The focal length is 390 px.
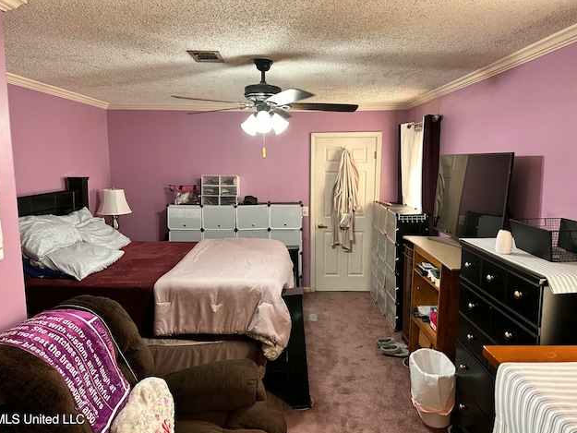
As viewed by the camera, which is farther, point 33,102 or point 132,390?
point 33,102

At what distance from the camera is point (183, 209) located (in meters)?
4.82

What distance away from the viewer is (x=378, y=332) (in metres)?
3.99

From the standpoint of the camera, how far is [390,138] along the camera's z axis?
4975 mm

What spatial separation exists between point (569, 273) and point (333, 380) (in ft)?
6.57

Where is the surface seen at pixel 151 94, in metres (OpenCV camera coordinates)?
(-1.43, -1.27, 4.13)

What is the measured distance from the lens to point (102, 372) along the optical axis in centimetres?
164

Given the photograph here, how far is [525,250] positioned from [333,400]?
1703 mm

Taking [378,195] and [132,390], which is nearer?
[132,390]

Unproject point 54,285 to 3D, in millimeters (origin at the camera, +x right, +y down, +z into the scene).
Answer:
(-1718, 507, 2891)

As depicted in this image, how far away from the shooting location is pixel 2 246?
163 centimetres

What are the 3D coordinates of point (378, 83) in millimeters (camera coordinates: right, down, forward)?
(800, -1186, 3525)

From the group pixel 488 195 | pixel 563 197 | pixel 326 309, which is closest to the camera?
pixel 563 197

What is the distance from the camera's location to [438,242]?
324 cm

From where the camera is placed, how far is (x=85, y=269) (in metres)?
3.06

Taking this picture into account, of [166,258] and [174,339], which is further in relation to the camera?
[166,258]

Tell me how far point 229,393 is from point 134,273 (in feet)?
5.21

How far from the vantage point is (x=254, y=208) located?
15.8ft

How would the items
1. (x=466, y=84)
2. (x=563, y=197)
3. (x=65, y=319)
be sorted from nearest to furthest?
1. (x=65, y=319)
2. (x=563, y=197)
3. (x=466, y=84)

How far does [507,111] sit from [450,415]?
2053 millimetres

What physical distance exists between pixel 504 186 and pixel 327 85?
181 cm

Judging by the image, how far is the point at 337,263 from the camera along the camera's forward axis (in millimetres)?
5227

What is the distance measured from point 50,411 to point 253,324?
150cm
